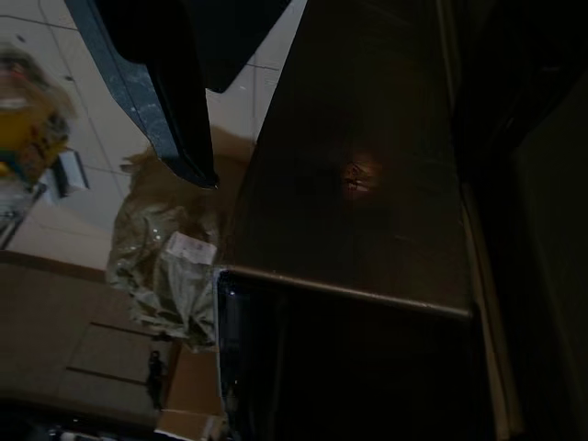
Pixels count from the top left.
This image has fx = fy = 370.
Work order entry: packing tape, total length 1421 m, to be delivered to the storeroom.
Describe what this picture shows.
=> A dim, tilted view shows a dark, box-like piece with a flat top, a crumpled plastic bag with a white label beside it, and a pale tiled floor with a yellow item at the left edge.
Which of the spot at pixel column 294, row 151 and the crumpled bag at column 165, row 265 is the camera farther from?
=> The crumpled bag at column 165, row 265
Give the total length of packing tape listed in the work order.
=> 1421 m
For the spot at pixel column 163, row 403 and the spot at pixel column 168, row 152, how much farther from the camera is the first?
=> Around 92 cm
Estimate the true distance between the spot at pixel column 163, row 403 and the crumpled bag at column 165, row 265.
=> Around 41 cm
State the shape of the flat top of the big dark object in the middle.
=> It looks like a long rectangle.
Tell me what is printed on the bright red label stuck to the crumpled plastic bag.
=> The label on the bag is white, not red, and its print is too blurry to read.
